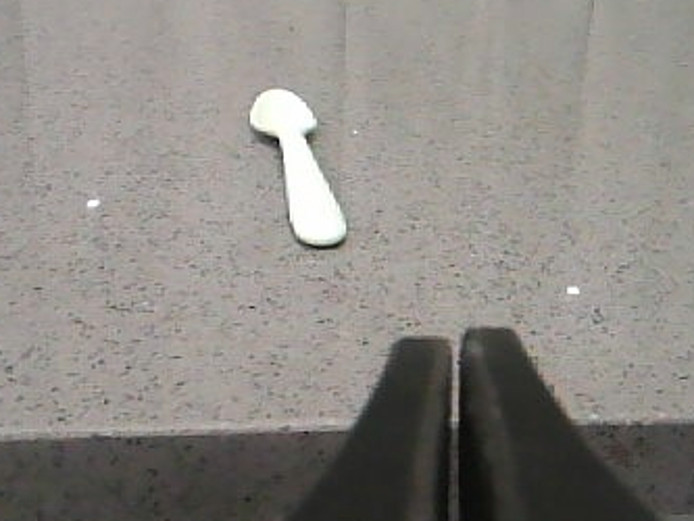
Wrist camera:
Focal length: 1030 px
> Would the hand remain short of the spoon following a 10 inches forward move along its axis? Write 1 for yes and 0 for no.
1
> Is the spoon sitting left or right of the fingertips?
Left.
